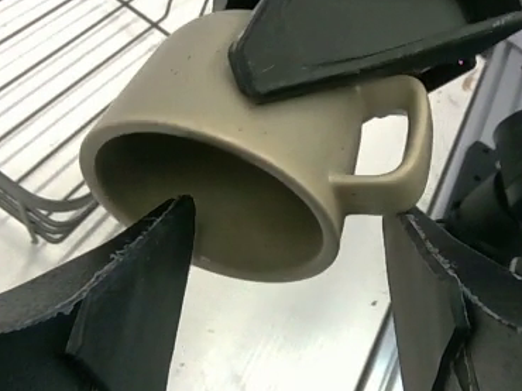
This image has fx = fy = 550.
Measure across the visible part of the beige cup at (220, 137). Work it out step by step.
Real span ~ 7.0 cm
Edges: (118, 96), (399, 210)
Span in the image = sqrt((399 - 118)**2 + (210 - 96)**2) = 303 px
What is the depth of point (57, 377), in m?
0.071
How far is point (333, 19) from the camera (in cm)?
13.3
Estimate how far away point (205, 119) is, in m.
0.113
